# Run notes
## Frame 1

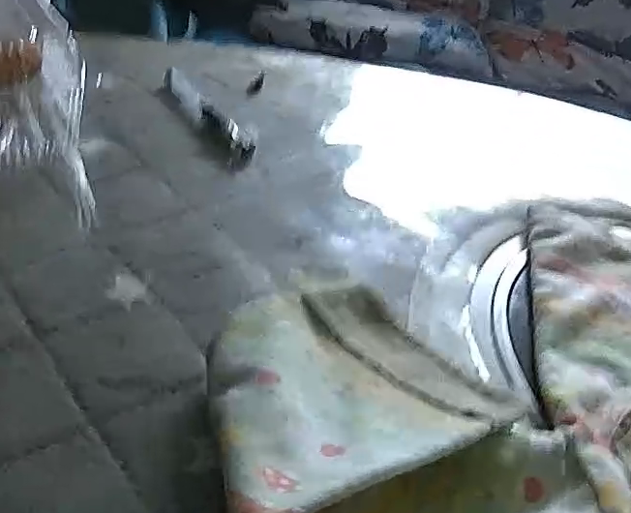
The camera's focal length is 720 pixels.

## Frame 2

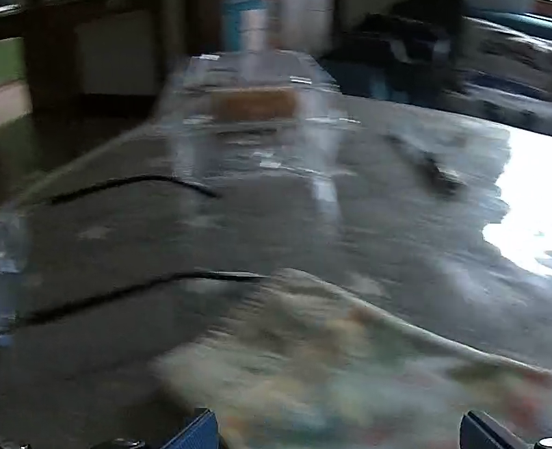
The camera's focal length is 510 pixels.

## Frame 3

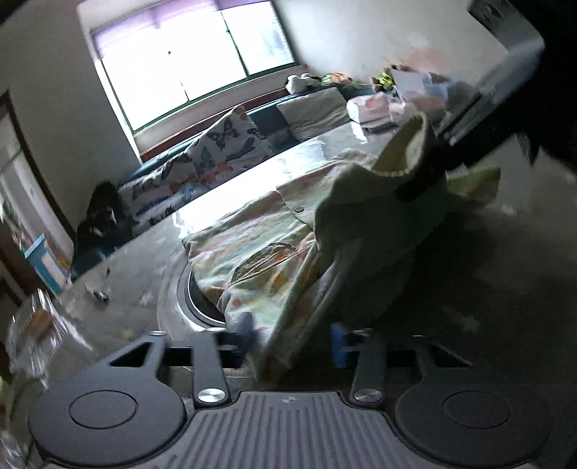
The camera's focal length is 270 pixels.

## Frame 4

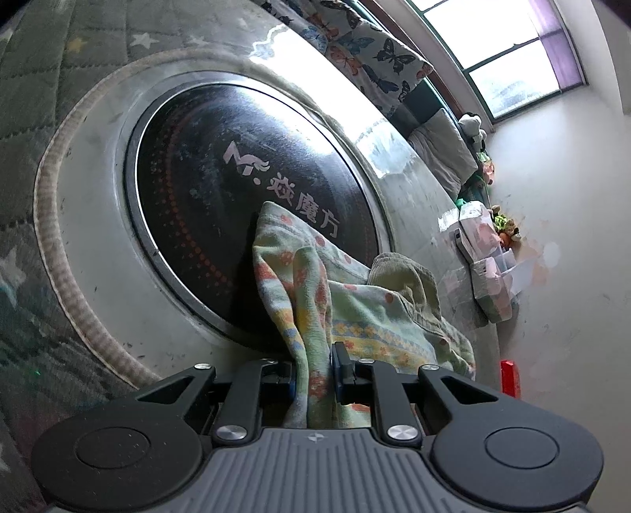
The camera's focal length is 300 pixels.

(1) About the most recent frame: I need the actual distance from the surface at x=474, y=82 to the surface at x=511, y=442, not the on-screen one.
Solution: About 3.102 meters
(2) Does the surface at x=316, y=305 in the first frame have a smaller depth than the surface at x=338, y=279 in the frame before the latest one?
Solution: No
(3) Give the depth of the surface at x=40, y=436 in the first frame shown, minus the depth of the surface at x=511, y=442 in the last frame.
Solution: 0.188 meters
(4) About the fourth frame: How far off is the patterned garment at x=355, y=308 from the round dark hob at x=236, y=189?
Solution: About 0.109 meters
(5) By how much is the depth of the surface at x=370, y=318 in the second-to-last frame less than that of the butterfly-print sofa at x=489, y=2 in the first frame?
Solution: 1.612 meters
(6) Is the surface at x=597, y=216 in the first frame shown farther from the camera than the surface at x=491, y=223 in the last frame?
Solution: No
